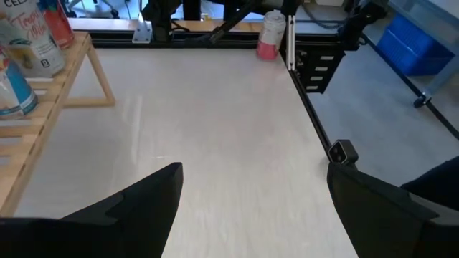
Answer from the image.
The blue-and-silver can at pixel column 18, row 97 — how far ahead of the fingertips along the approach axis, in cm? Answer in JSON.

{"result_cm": 16.3}

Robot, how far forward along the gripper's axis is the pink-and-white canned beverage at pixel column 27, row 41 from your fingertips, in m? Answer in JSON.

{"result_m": 0.203}

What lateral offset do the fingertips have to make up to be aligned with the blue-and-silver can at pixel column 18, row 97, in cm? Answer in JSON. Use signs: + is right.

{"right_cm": -25.5}

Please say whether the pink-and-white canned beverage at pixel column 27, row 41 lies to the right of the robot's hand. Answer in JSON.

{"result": false}

